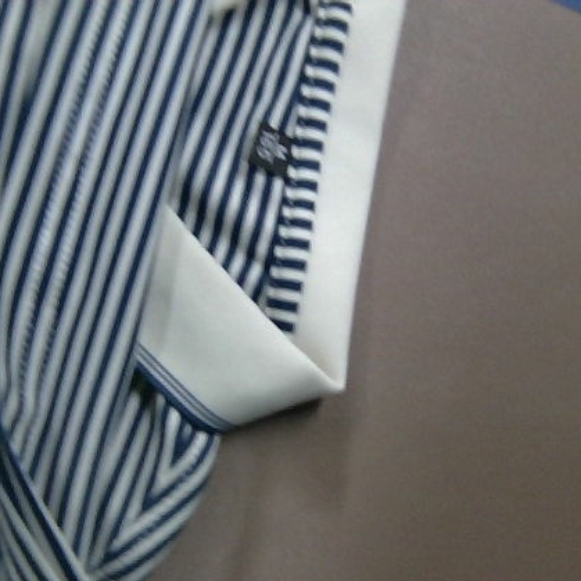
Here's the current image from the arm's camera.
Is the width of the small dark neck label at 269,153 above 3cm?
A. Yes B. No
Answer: B. No
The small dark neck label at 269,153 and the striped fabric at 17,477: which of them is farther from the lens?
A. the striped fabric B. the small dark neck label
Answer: B. the small dark neck label
